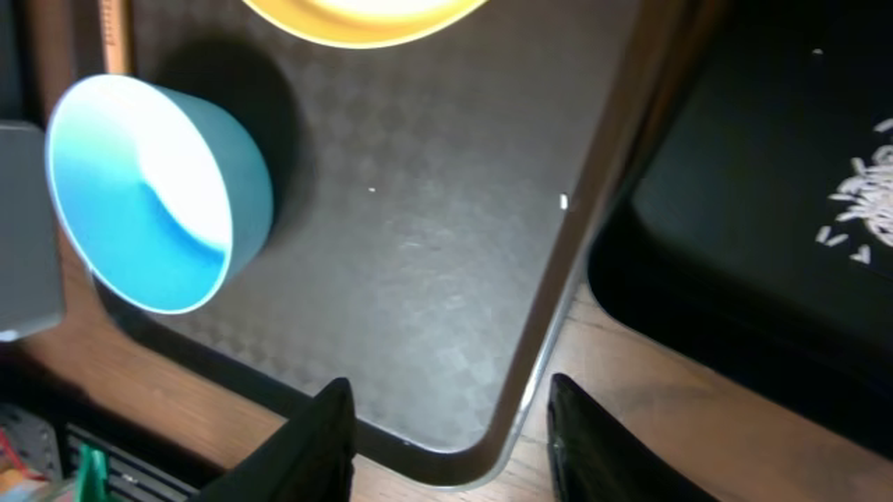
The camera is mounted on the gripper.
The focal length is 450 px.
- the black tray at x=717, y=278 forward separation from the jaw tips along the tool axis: 9.7 centimetres
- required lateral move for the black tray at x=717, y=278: right
